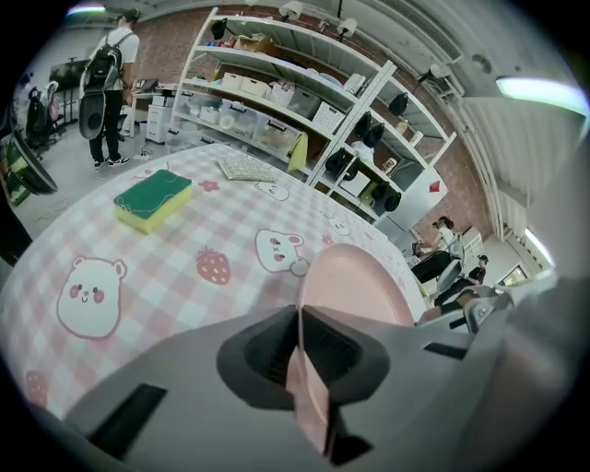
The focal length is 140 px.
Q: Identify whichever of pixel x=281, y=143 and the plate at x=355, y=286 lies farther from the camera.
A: pixel x=281, y=143
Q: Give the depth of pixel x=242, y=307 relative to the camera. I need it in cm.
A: roughly 12.0 cm
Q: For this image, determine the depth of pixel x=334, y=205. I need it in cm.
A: roughly 43.5 cm
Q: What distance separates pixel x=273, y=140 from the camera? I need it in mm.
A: roughly 1143 mm
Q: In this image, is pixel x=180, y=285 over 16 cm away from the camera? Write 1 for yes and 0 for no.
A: 0
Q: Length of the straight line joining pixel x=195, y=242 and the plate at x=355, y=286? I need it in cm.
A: roughly 21.9 cm
